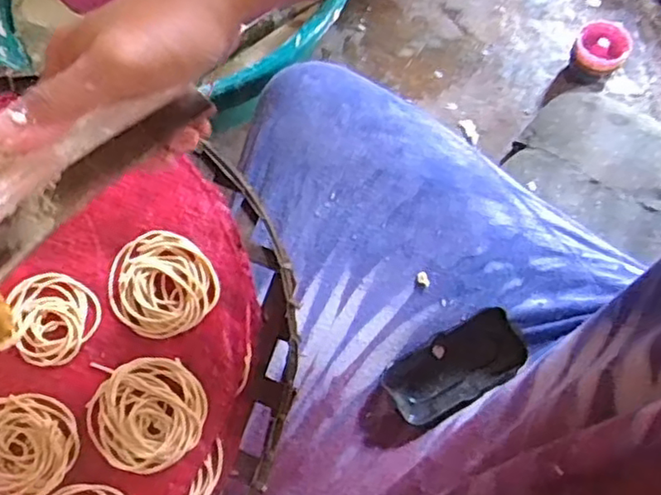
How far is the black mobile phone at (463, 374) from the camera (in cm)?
50.6
